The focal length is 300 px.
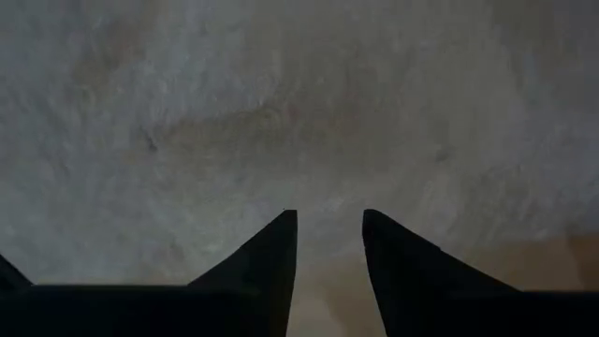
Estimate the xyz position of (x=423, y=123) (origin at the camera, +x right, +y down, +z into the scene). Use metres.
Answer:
(0.055, -0.021, 0.135)

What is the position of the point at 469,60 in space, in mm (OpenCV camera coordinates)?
(72, -47, 129)

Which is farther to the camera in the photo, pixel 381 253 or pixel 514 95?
pixel 514 95

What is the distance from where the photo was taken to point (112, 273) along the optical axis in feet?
0.474

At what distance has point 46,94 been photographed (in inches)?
4.74

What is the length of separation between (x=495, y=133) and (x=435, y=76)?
0.041m

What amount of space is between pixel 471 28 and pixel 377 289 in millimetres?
113

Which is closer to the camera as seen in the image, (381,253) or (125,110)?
(381,253)

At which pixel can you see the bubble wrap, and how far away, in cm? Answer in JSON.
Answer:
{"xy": [280, 111], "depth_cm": 12.9}

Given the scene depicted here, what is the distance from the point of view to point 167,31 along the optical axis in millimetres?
117

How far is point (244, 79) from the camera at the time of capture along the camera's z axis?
4.90 inches

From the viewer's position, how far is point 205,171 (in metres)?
0.134

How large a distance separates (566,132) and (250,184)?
150 mm

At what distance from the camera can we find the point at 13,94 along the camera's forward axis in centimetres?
12.0

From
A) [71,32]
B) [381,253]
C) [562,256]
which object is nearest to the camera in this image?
[381,253]

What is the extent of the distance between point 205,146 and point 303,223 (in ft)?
0.187

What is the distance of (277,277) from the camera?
0.060 m

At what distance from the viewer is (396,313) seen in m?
0.075
